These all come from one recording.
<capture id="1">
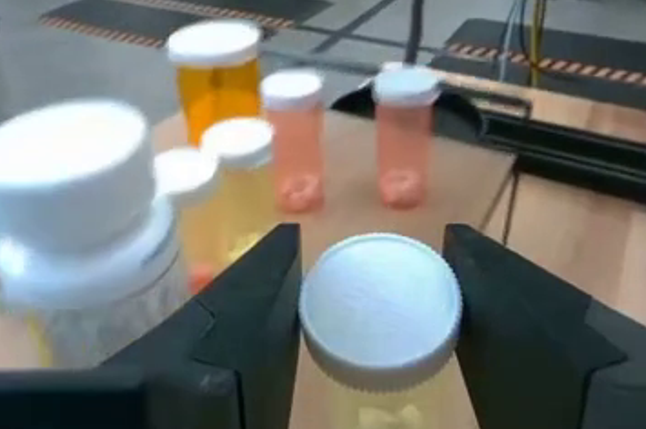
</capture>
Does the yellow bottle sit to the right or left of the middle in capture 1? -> left
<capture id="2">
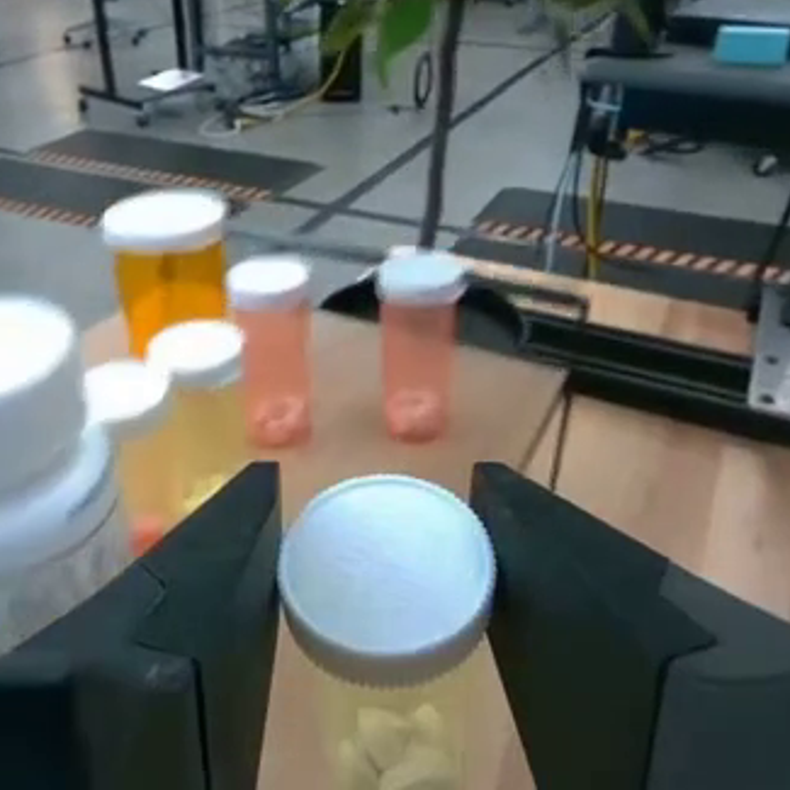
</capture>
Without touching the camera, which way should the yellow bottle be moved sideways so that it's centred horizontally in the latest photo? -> right
